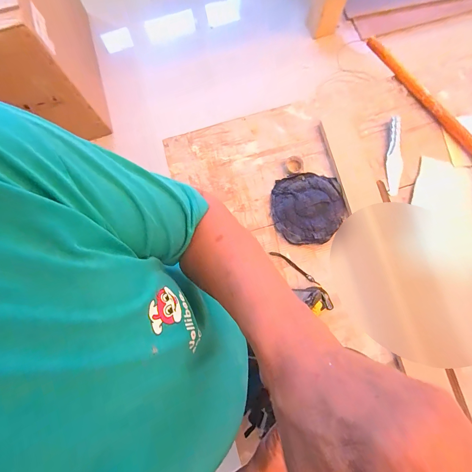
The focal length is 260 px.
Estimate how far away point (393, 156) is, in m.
0.634
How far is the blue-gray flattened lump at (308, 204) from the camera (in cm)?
62.0
